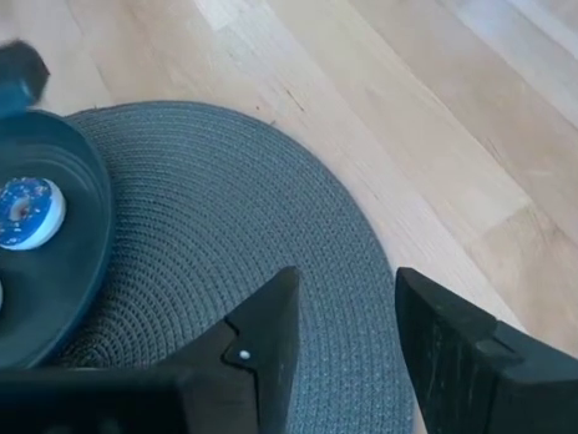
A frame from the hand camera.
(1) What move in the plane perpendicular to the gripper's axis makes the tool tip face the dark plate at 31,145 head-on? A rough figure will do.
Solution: 21 centimetres to the left, then 1 centimetre up.
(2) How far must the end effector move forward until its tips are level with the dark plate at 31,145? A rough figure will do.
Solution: 19 centimetres.
